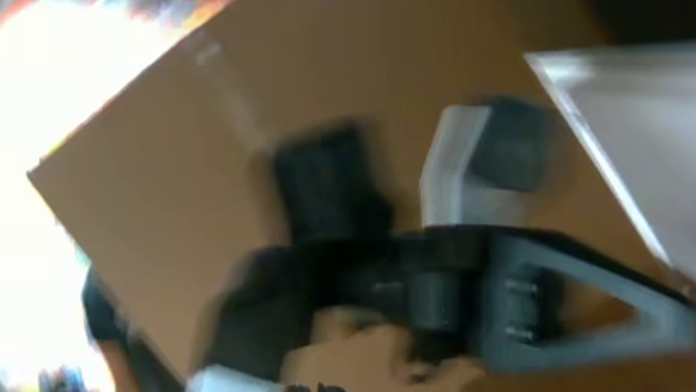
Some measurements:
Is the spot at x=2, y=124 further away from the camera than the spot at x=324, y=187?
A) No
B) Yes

B

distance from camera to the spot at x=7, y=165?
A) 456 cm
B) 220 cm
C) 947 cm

B

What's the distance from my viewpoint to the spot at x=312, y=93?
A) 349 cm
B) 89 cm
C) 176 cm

B

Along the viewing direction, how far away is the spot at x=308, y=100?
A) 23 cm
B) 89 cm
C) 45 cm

B

